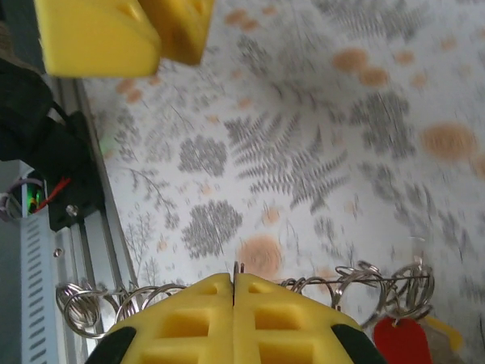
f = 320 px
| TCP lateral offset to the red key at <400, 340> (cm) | right: 11.0 |
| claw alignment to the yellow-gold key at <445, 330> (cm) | right: 14.3 and down: 11.2 |
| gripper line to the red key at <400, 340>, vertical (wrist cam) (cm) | down: 11.2 |
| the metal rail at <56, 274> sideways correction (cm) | left: 18.7 |
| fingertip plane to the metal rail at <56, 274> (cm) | 19.2 |
